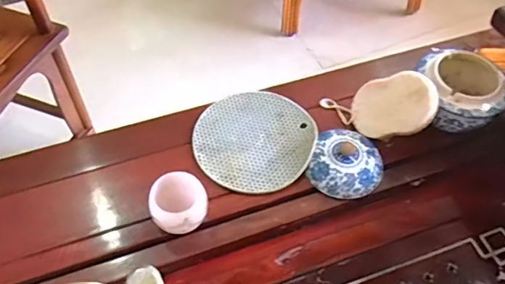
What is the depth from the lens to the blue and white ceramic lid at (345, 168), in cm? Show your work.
Opposite edges: (306, 169), (384, 169)
Actual size across the line of sight ≈ 9.8 cm
Size in the image = 384 - 306 = 78 px
Focal length ≈ 480 px
Distance = focal length · actual size / size in the image = 480 · 9.8 / 78 = 60.3 cm
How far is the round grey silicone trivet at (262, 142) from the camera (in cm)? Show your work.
Opposite edges: (191, 139), (317, 139)
Actual size across the line of sight ≈ 16.8 cm
Size in the image = 317 - 191 = 126 px
Distance = focal length · actual size / size in the image = 480 · 16.8 / 126 = 64.0 cm
